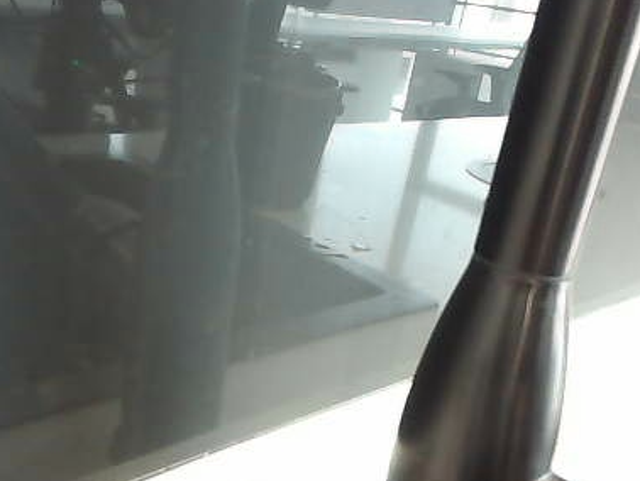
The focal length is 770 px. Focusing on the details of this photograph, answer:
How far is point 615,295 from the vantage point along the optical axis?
1.479ft

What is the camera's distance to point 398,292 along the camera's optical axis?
11.69 inches

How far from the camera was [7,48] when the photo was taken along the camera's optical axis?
160 millimetres

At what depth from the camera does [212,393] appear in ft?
0.780

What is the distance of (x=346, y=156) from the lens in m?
0.245

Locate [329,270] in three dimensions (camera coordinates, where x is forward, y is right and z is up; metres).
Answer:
(0.261, 0.003, -0.010)

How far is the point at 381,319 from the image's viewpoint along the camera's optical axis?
0.296 meters

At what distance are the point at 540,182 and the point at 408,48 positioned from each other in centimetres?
8.9

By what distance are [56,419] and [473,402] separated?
0.108m

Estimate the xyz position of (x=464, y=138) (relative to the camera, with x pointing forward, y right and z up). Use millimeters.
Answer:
(286, 52, 37)

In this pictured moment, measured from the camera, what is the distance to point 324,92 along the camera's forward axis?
0.231 m

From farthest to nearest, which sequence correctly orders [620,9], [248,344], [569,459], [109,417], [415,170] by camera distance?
[569,459] → [415,170] → [248,344] → [109,417] → [620,9]

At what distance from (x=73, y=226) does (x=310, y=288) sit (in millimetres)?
95

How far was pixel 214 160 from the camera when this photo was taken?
0.208 metres

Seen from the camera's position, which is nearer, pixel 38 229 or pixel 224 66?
pixel 38 229

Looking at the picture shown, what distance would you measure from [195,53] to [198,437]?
0.119 m

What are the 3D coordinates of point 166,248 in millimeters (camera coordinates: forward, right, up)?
(206, -42, -2)

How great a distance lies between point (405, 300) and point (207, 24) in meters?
0.147

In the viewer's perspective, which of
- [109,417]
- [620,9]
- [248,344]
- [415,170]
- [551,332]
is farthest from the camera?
[415,170]

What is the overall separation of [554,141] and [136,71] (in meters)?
0.097

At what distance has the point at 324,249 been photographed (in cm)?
25.5

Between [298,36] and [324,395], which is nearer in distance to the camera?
[298,36]

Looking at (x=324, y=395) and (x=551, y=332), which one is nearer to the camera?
(x=551, y=332)
